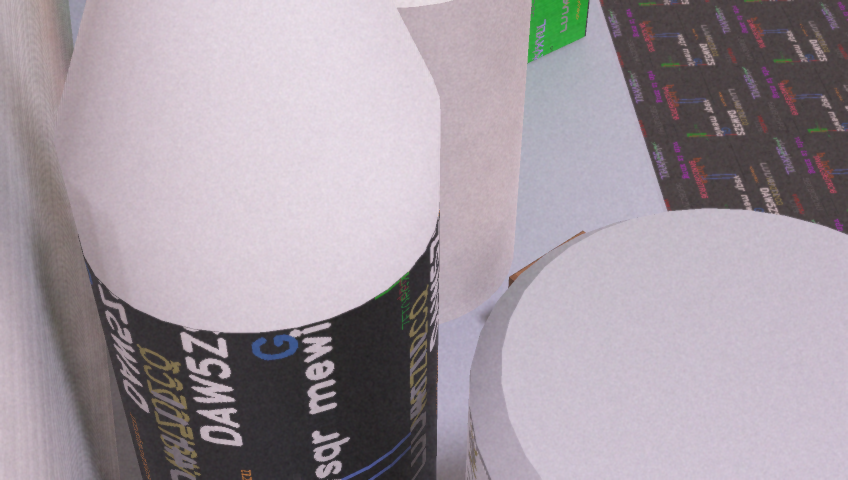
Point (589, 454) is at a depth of 144 mm.
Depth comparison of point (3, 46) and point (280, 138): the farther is point (3, 46).
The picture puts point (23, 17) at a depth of 249 mm.
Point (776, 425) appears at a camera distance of 147 mm.
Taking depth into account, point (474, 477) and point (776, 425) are 39 mm apart.
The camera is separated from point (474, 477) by 155 mm.
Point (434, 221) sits 178 mm from the camera.
